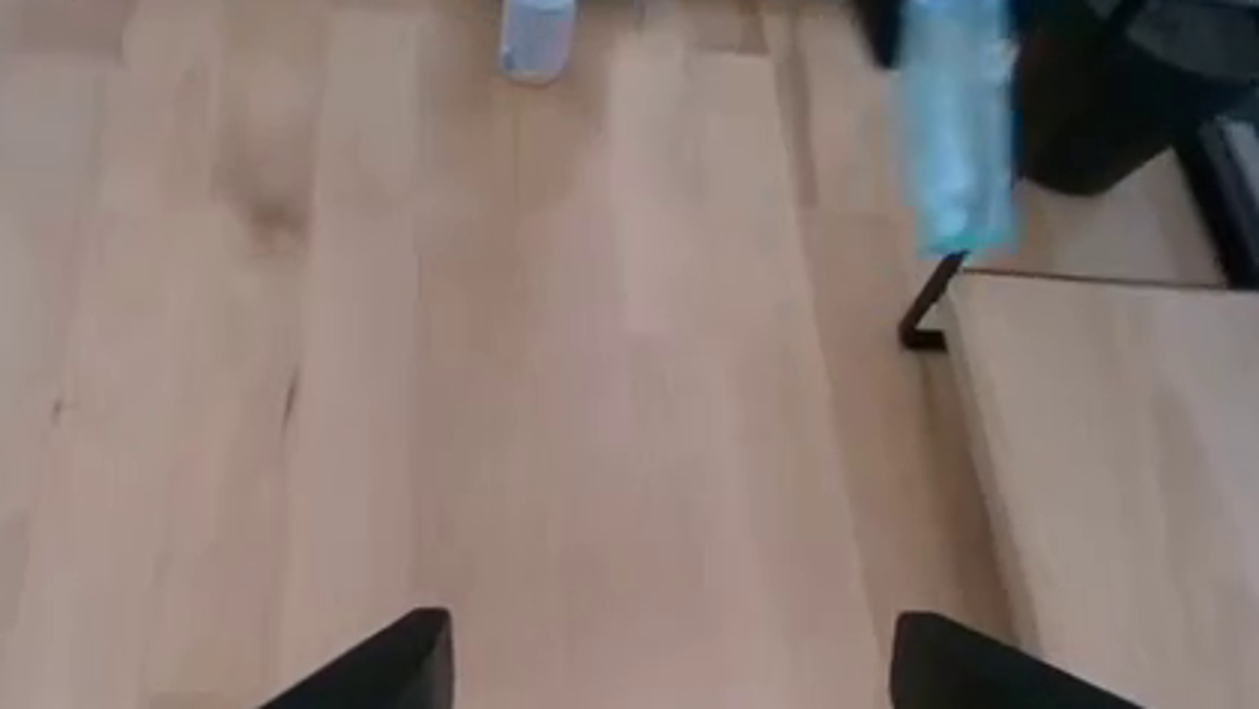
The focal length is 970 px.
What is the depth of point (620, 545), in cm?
39.8
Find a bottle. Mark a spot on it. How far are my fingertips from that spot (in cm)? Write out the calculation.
Where the fingertips would meet: pixel (672, 667), depth ≈ 10.9 cm
Bottle: pixel (955, 52), depth ≈ 21.6 cm
Forward = object depth − fingertip depth = 21.6 − 10.9 = 10.7 cm
Right of the fingertips ≈ 7.4 cm
Down from the fingertips ≈ -11.9 cm
Distance = √(forward² + right² + down²) = √(10.7² + 7.4² + (-11.9)²) = 17.6 cm
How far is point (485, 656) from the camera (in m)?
0.370
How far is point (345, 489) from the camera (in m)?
0.389
